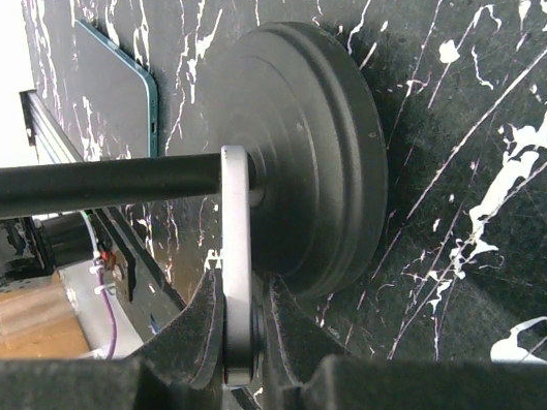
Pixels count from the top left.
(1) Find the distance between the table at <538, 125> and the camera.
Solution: Roughly 12.6 cm.
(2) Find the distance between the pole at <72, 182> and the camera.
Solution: Roughly 14.5 cm.
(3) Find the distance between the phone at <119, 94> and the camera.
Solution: Roughly 35.6 cm.
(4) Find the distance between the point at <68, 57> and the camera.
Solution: Roughly 46.1 cm.
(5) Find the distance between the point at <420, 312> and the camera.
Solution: Roughly 17.5 cm.
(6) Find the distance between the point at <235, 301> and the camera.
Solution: Roughly 11.3 cm.
